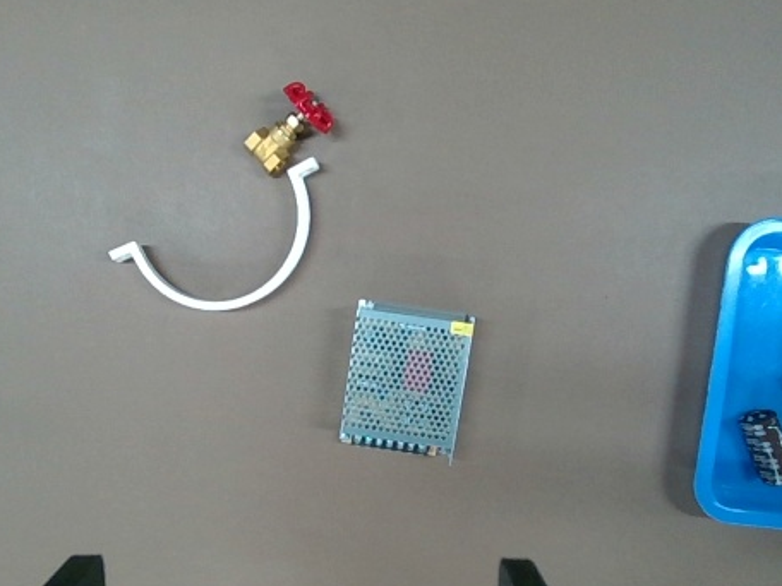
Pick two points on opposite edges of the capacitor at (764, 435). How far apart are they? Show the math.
True span ≈ 6.6 cm
Edge pixels: (755, 409), (781, 484)
Span in the image = √((781 − 755)² + (484 − 409)²) = 79 px
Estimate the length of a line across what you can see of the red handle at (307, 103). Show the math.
True span ≈ 5.0 cm
Edge pixels: (288, 84), (332, 128)
Span in the image = √((332 − 288)² + (128 − 84)²) = 62 px
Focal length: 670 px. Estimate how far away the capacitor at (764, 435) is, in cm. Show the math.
Distance from the camera = focal length × true span / span in the image = 670 × 6.6 / 79 = 56.0 cm
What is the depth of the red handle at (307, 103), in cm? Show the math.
Distance from the camera = focal length × true span / span in the image = 670 × 5.0 / 62 = 54.0 cm
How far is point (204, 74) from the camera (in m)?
0.583
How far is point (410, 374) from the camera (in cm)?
56.9
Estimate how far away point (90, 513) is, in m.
0.629
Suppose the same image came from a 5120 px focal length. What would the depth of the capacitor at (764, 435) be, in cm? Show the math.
Distance from the camera = focal length × true span / span in the image = 5120 × 6.6 / 79 = 427.7 cm
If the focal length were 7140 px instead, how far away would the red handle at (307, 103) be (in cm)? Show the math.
Distance from the camera = focal length × true span / span in the image = 7140 × 5.0 / 62 = 575.8 cm
